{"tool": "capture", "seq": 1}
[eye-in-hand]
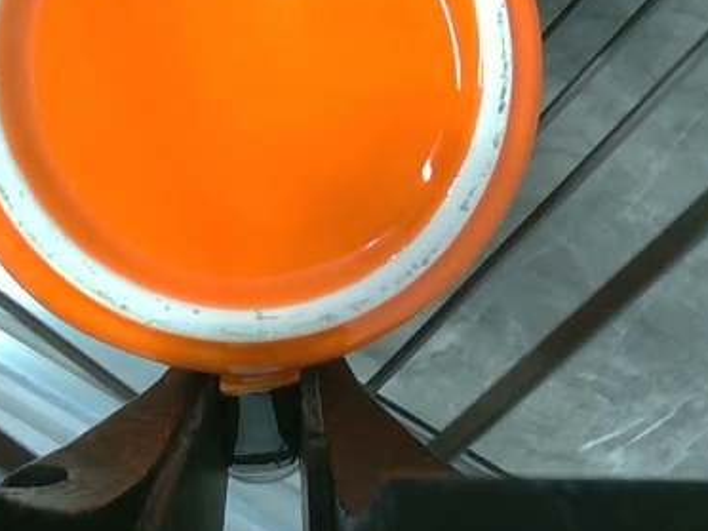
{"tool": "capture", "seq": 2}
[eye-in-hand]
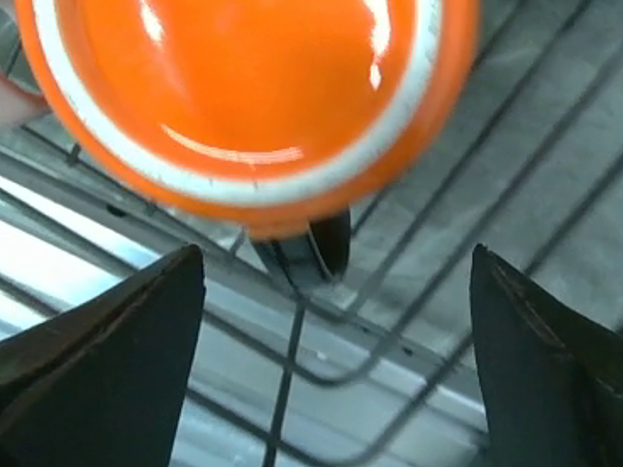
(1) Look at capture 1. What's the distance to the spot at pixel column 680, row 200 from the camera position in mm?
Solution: ~247 mm
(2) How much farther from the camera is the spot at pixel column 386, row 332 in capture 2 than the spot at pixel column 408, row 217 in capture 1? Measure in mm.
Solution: 158 mm
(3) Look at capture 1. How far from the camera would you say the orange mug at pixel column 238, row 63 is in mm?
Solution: ~99 mm
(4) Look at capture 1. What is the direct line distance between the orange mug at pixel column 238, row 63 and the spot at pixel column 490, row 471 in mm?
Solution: ~223 mm
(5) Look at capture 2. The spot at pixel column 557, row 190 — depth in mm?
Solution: ~230 mm
